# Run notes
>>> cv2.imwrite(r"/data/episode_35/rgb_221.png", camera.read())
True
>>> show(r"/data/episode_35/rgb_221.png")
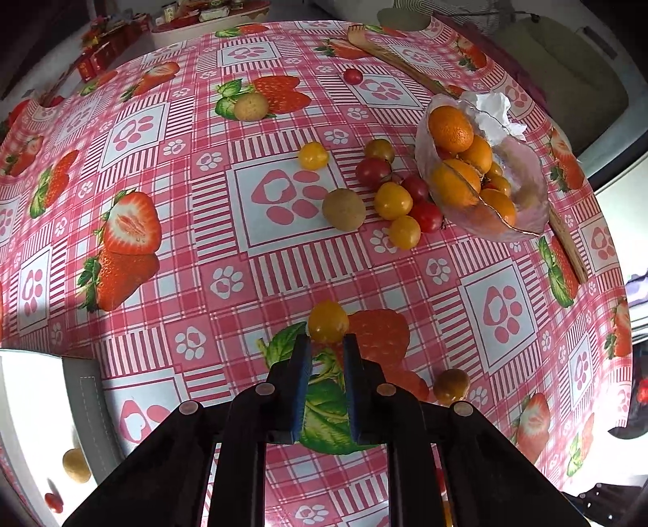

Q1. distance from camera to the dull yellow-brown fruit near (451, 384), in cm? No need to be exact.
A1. 12 centimeters.

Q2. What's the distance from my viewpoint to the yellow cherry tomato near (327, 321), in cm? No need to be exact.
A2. Looks like 12 centimeters.

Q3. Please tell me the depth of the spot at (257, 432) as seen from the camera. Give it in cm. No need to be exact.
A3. About 6 centimeters.

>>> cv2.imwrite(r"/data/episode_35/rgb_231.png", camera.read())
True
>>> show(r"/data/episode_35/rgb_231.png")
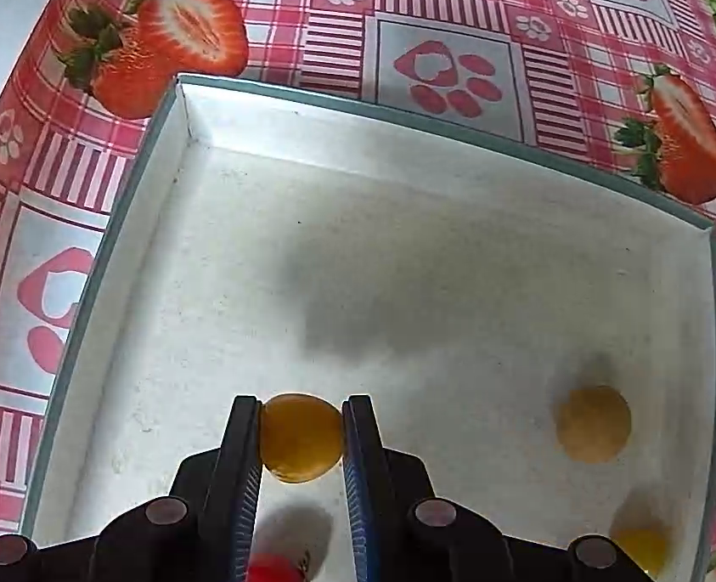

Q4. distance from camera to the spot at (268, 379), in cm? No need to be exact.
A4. That's 16 centimeters.

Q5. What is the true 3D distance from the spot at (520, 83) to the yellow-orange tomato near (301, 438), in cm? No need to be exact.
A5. Looks like 19 centimeters.

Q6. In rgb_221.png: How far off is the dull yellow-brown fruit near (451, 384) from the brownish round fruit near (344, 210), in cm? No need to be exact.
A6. Roughly 11 centimeters in a straight line.

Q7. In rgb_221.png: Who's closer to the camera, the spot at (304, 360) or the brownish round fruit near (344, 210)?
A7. The closer one is the spot at (304, 360).

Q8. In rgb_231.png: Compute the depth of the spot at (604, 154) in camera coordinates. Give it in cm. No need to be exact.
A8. 22 centimeters, roughly.

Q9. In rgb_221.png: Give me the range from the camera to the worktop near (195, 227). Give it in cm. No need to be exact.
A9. It's 14 centimeters away.

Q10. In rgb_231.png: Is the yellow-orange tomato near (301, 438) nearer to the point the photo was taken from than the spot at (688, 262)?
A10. Yes.

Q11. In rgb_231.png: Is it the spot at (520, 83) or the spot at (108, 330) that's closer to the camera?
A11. The spot at (108, 330).

